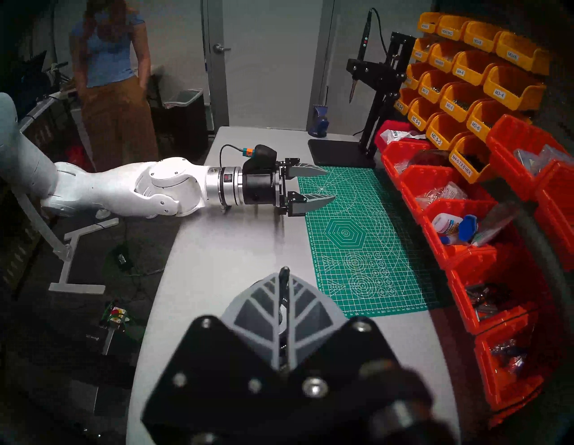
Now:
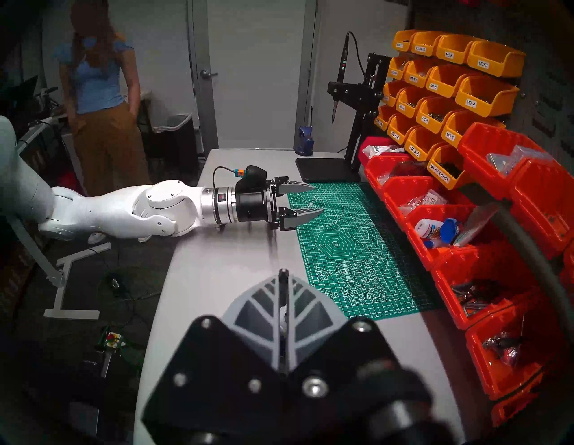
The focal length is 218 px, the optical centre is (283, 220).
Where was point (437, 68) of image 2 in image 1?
[464, 54]
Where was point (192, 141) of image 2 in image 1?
[203, 117]
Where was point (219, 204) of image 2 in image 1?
[225, 184]
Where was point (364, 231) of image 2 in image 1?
[376, 220]
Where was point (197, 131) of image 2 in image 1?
[208, 108]
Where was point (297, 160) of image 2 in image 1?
[310, 141]
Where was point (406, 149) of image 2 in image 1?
[428, 136]
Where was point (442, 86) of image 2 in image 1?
[470, 73]
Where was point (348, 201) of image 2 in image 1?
[361, 188]
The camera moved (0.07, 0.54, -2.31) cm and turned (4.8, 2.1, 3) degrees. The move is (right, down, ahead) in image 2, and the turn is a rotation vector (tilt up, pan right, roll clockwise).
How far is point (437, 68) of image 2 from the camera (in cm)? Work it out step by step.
Match in image 1: (464, 54)
Lens distortion: too large to triangulate
Depth ~ 40.0 cm
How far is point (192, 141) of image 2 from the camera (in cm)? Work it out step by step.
Match in image 1: (203, 117)
Lens distortion: small
Without the rotation = (203, 117) rotated by (-4.8, -2.1, -3) degrees = (192, 142)
Parallax in y = 142 - 141 = 1 px, too small to triangulate
Depth ~ 219.0 cm
